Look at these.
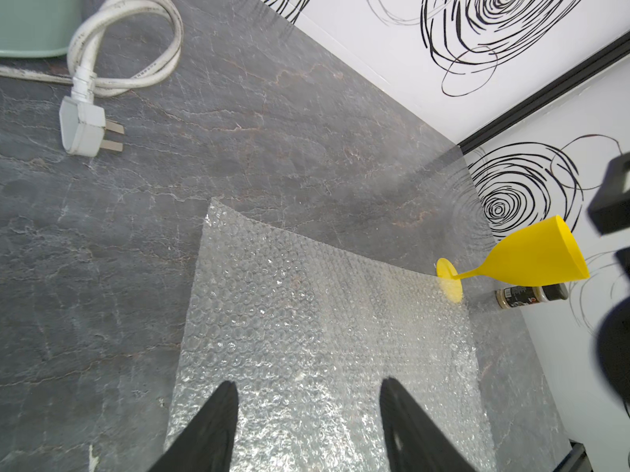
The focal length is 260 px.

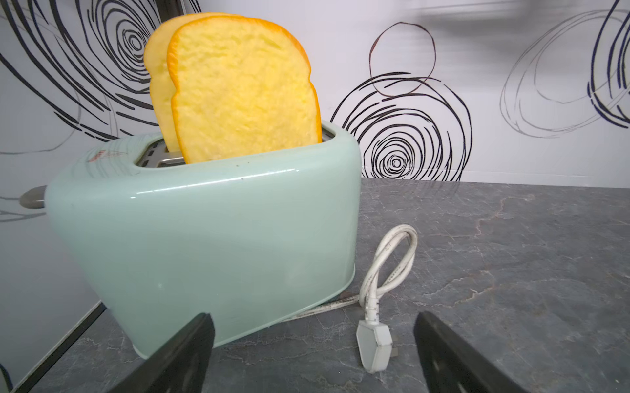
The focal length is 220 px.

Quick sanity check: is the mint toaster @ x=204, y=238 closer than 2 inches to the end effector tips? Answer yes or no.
No.
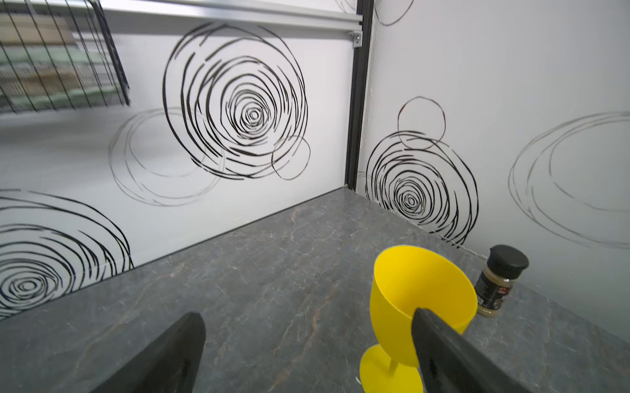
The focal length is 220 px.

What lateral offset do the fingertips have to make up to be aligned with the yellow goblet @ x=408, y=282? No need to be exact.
Right 4 inches.
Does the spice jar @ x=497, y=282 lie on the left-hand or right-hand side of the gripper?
Right.
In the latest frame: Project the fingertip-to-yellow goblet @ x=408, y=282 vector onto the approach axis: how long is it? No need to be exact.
4 inches.
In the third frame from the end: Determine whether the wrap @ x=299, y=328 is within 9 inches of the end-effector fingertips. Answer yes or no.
Yes.
